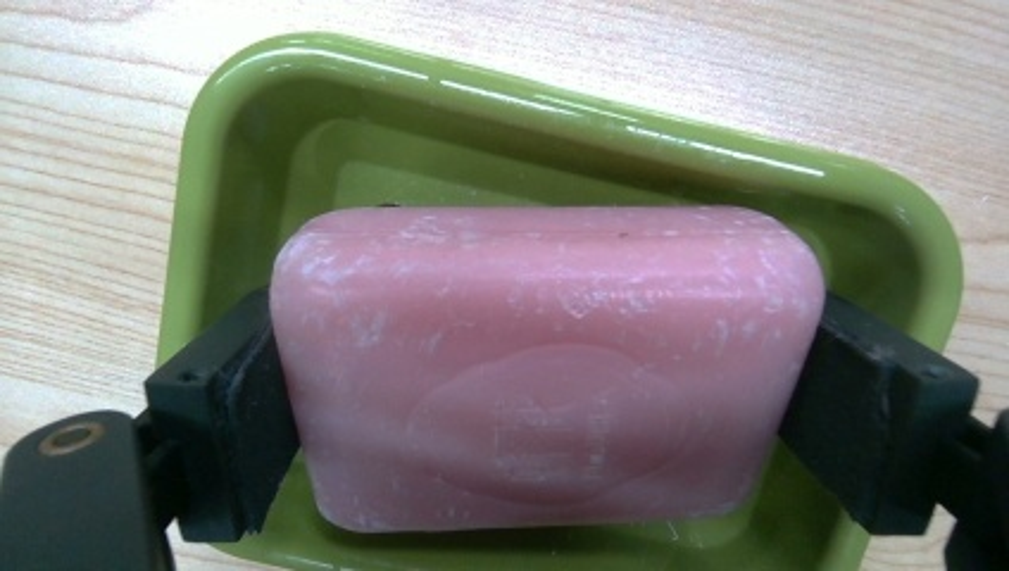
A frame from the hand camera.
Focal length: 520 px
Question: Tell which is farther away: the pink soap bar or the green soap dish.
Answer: The green soap dish

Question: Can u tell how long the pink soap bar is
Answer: Roughly 7.2 cm

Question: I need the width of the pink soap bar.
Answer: Roughly 4.9 cm

